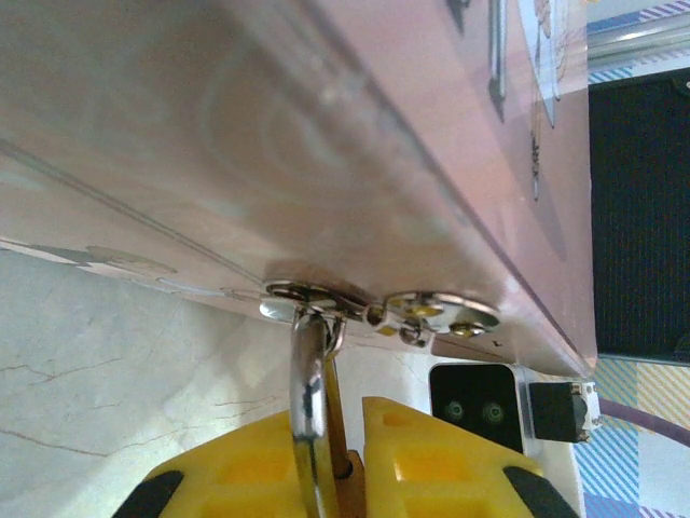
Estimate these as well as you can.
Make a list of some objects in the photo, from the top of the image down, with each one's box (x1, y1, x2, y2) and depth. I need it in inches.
1. plaid cloth: [586, 0, 690, 84], 24.2 in
2. metal tube: [588, 13, 690, 72], 25.1 in
3. plaid cloth: [576, 359, 690, 518], 21.1 in

